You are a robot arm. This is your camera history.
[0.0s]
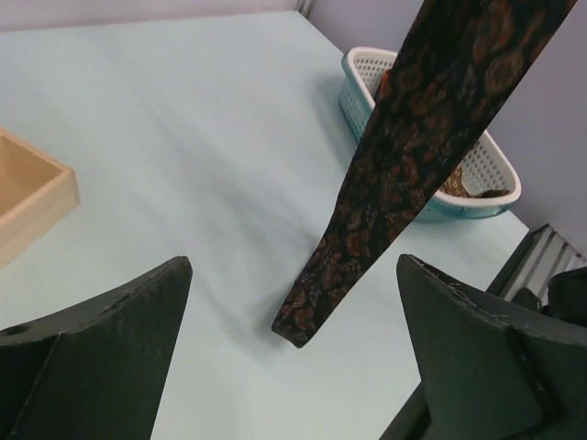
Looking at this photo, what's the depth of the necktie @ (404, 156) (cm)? roughly 23.1 cm
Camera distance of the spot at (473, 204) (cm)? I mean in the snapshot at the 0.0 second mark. roughly 49.6 cm
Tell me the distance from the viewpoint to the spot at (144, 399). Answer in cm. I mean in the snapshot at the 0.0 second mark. roughly 10.5 cm
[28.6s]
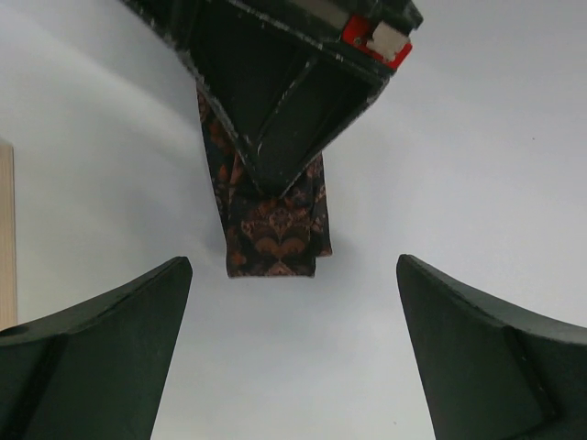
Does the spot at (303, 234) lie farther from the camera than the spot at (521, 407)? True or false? true
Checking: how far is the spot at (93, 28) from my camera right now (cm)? roughly 16.9 cm
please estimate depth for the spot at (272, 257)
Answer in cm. roughly 15.7 cm
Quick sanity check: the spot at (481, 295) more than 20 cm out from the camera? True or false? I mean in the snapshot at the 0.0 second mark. false
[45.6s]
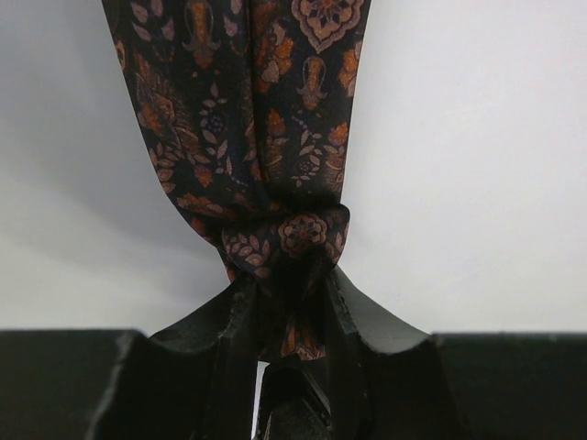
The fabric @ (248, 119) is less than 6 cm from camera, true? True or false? false
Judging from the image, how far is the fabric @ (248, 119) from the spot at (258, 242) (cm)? roughly 3.6 cm
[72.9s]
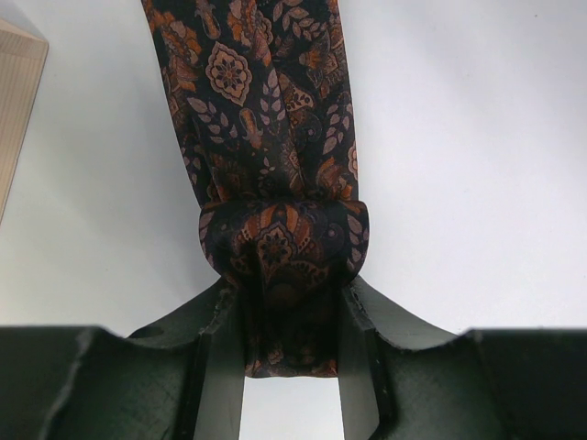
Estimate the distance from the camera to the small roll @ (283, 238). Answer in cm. roughly 10.5 cm
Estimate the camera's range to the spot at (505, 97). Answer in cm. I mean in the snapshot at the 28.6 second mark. roughly 17.3 cm
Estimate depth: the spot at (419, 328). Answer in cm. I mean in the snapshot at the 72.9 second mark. roughly 7.6 cm
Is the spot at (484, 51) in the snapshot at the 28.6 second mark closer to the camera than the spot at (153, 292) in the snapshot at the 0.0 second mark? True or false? false
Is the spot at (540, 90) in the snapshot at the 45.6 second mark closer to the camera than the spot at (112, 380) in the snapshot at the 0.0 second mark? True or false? false
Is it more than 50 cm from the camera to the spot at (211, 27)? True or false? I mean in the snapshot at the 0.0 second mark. true
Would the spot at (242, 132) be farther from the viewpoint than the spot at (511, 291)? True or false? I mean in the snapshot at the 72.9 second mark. false
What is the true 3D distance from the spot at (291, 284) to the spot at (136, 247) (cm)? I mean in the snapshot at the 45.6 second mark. roughly 7.0 cm
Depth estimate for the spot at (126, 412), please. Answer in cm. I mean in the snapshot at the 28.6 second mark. roughly 9.3 cm
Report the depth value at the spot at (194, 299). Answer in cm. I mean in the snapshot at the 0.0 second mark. roughly 37.9 cm
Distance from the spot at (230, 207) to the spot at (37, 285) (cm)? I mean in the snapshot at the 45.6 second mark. roughly 11.3 cm
